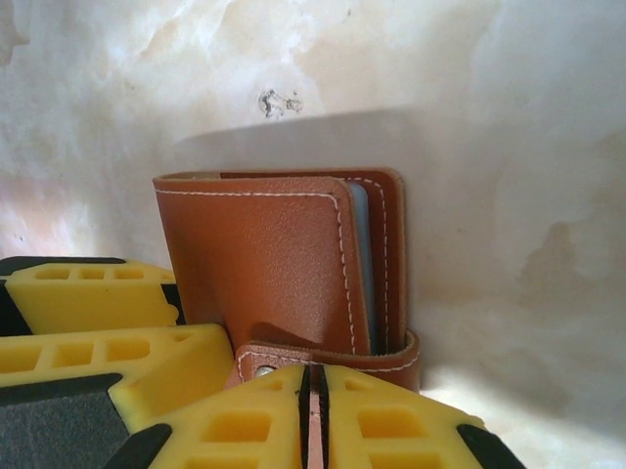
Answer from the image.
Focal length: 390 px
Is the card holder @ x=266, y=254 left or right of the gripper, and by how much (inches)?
Left by 0.5 in.
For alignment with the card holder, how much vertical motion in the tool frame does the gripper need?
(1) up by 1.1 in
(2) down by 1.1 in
(1)
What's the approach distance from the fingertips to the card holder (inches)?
0.6 in.
